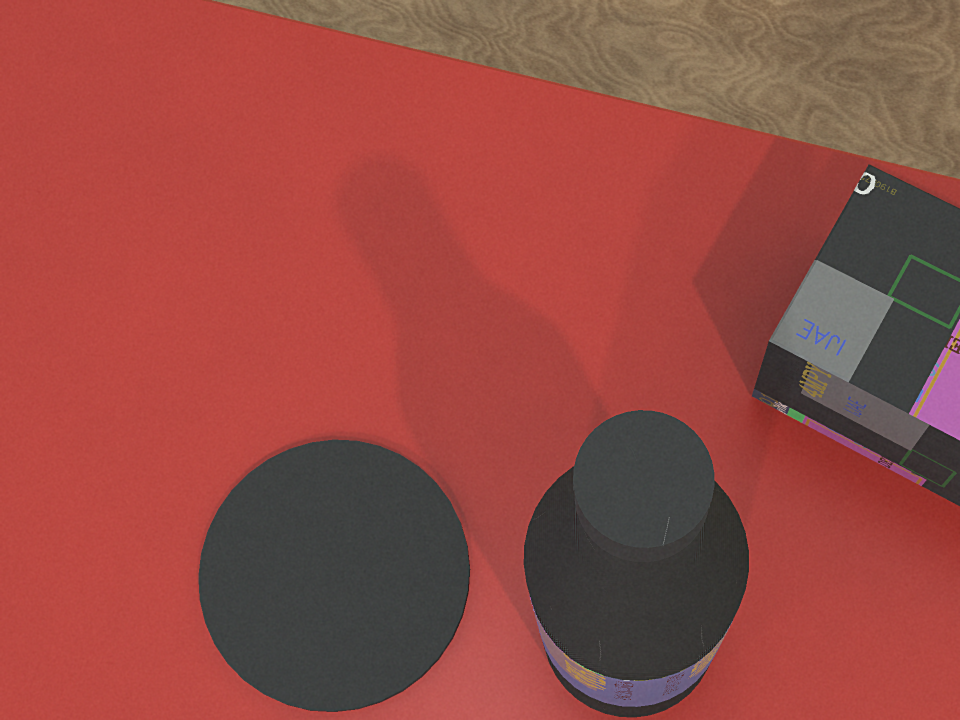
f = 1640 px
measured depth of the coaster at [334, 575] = 577 millimetres
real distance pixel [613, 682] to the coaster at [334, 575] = 148 millimetres
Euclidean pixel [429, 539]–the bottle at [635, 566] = 218 millimetres
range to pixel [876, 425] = 542 millimetres
